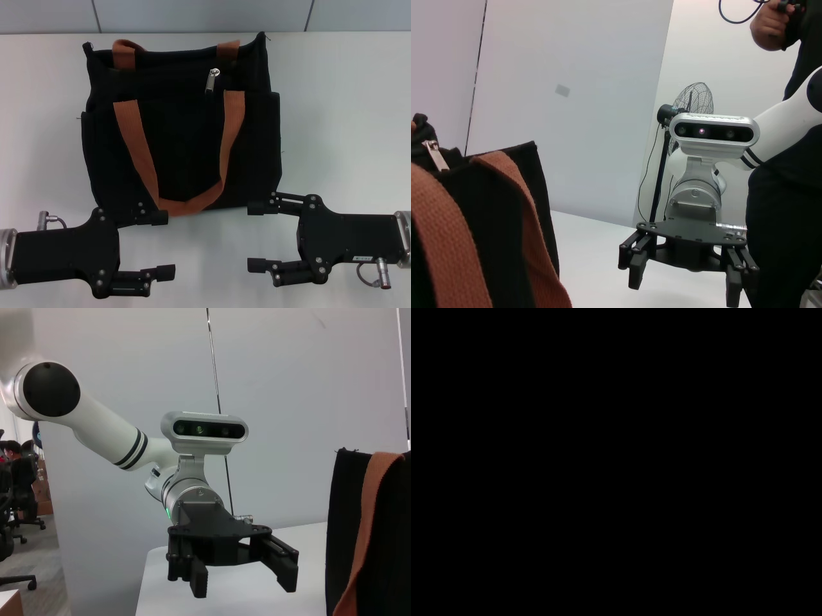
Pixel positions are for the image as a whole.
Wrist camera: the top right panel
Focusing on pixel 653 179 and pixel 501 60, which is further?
pixel 653 179

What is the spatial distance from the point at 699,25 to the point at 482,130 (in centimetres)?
175.7

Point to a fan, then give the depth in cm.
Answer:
[692,102], 234.3 cm

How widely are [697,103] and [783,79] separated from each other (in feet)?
1.652

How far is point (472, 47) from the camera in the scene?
2.715ft

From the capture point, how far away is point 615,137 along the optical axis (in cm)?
88.4

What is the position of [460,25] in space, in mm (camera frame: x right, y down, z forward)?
(-296, -254, 771)

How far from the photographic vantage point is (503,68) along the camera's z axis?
865 millimetres

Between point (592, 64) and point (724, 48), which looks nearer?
point (592, 64)

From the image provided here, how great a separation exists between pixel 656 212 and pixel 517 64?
6.125ft

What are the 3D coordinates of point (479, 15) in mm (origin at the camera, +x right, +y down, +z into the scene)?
(-278, -295, 832)

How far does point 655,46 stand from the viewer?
2.789 ft

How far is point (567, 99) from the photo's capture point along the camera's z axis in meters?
0.872

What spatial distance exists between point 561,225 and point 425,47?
0.412m

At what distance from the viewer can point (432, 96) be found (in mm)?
736

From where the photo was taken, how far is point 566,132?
2.900 feet

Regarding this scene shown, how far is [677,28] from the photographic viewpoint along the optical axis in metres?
2.295

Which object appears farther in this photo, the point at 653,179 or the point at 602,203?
the point at 653,179
